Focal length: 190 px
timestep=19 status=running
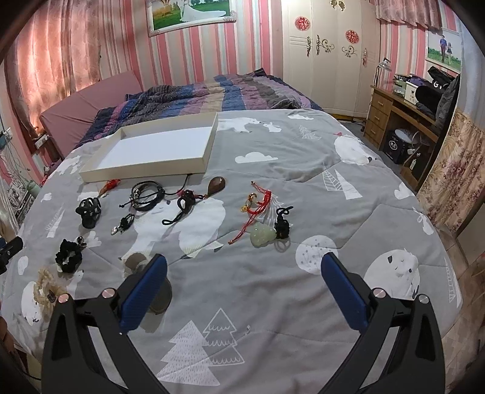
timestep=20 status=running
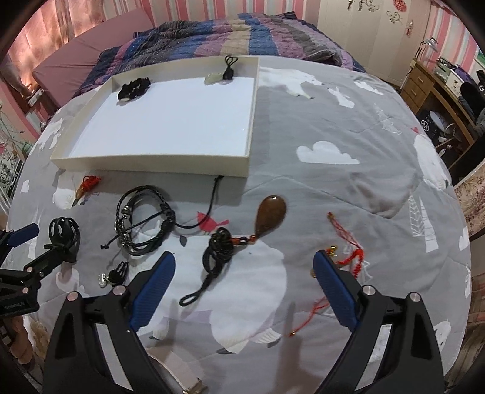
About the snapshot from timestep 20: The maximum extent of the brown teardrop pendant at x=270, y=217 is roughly 4cm.
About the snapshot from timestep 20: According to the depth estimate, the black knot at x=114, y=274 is 13cm from the camera.
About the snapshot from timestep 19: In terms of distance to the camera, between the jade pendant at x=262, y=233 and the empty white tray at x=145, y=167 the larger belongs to the empty white tray.
